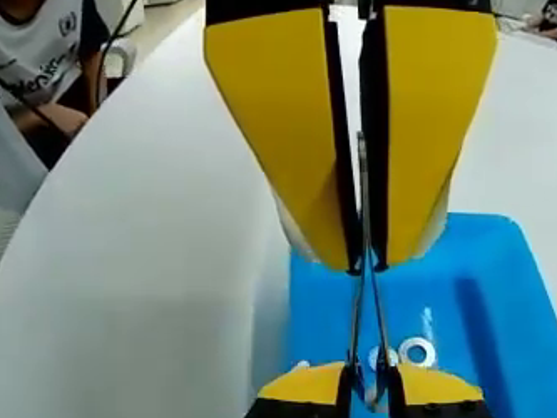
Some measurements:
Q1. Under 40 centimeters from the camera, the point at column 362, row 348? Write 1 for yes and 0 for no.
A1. 1

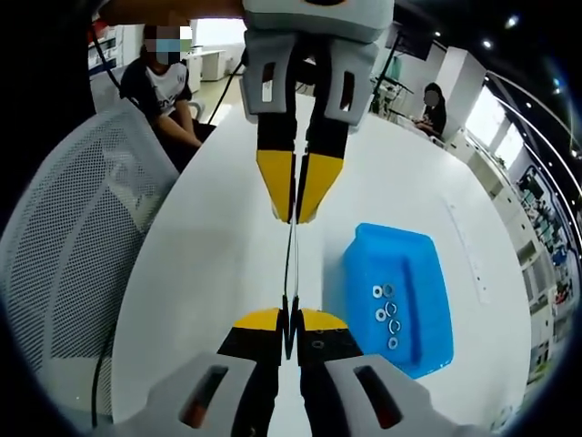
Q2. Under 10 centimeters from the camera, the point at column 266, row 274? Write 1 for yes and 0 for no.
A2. 0

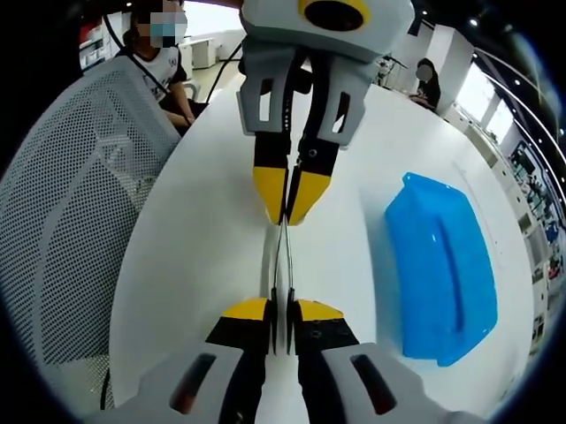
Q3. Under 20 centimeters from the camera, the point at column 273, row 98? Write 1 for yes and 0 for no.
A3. 1

